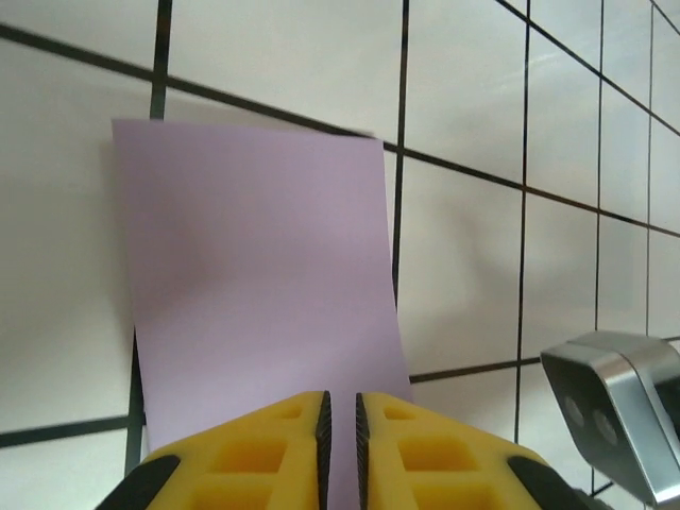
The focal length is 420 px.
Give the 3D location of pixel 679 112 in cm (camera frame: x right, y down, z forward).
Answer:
(33.9, -14.4, 41.3)

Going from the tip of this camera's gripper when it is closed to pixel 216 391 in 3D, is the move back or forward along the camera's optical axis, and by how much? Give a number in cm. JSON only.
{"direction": "forward", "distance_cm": 4.0}

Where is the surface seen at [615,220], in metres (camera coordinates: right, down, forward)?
(0.214, -0.029, 0.320)

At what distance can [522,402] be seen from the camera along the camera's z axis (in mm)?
240

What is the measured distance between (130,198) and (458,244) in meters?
0.15

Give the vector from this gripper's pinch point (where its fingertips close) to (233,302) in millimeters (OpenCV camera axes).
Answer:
(-36, -20, 44)

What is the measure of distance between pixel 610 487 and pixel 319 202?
1.059ft

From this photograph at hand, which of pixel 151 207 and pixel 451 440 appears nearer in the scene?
pixel 451 440

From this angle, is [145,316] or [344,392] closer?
[145,316]

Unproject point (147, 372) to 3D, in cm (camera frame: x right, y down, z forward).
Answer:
(-5.6, 3.3, 12.2)

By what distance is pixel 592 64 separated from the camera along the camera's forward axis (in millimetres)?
298

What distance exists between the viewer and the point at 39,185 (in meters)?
0.11

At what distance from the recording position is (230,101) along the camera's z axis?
0.451 feet

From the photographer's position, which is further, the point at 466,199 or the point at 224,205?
the point at 466,199

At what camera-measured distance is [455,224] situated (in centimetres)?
20.5

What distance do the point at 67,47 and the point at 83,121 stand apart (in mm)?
20

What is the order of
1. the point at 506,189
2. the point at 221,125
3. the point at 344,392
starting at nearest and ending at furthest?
the point at 221,125
the point at 344,392
the point at 506,189

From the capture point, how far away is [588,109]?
0.29 meters

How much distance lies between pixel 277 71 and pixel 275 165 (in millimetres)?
33

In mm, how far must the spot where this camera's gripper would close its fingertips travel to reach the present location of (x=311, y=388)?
64

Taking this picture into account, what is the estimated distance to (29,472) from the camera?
0.345 ft

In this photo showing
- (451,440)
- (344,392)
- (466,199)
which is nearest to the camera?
(451,440)

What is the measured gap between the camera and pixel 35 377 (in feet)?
0.35

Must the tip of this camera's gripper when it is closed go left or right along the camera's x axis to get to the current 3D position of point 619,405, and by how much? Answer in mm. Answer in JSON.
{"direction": "right", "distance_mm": 79}

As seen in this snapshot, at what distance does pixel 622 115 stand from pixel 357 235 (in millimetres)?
289

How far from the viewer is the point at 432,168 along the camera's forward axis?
0.642ft

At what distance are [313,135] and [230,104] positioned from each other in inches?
1.30
